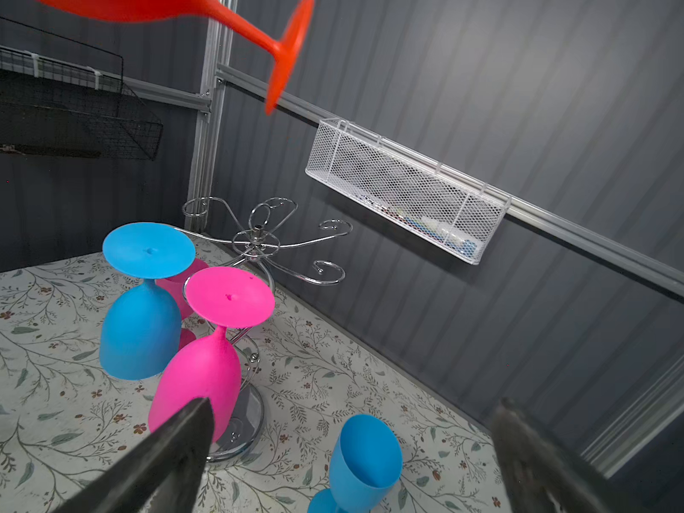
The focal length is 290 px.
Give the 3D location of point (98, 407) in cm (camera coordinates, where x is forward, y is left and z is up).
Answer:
(46.1, 36.8, -21.5)

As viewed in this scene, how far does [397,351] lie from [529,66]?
0.64 metres

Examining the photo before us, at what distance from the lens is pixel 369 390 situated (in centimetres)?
64.7

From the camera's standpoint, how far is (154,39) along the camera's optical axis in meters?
0.68

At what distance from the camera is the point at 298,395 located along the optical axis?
0.58 m

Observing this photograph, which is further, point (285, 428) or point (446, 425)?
point (446, 425)

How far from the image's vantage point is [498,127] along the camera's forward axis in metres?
0.53

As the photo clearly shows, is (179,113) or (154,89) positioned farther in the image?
(179,113)

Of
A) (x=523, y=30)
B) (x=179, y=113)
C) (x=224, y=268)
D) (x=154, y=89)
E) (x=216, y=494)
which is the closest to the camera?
(x=224, y=268)

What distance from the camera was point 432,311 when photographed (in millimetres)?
686

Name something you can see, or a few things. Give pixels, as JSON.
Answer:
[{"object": "pink glass", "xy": [201, 377]}, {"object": "blue glass", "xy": [141, 328]}]

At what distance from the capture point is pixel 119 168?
0.74 meters

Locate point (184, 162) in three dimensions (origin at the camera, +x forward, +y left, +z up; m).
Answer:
(0.877, 0.464, 0.261)

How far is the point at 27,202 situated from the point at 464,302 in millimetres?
958

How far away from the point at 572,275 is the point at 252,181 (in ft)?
2.69

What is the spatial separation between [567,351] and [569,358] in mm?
15

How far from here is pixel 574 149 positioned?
0.48 metres

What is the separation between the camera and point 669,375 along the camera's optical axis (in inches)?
19.31
